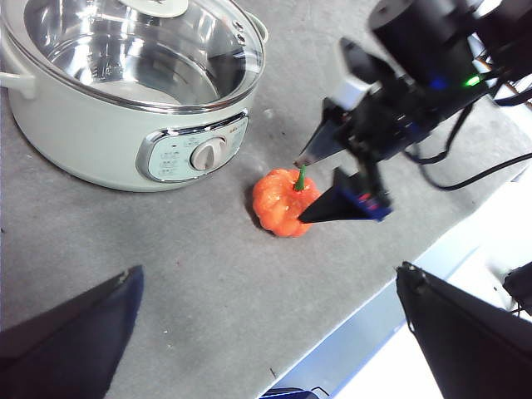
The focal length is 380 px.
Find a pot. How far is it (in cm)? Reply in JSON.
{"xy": [125, 100], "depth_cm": 29.6}
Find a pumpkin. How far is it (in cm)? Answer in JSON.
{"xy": [284, 202], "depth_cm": 43.0}
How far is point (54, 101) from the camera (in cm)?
31.1
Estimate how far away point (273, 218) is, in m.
0.428
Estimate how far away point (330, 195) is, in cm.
37.3
